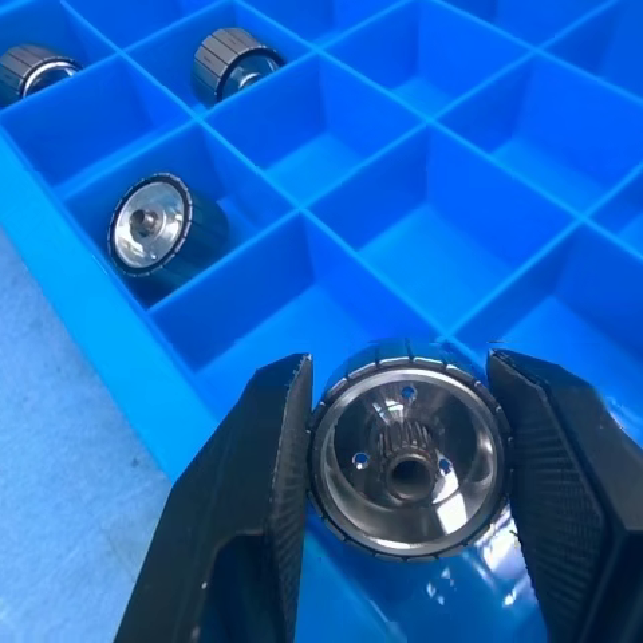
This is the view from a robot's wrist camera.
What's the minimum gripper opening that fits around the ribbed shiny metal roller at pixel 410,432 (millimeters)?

Just about 31 mm.

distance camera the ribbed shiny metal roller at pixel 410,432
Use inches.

3.2 in.

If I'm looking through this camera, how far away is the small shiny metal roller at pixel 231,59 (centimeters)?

That's 19.3 cm.

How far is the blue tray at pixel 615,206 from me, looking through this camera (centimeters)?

It's 15.2 cm away.

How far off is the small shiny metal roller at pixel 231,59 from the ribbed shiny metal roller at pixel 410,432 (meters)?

Best guess: 0.169 m.

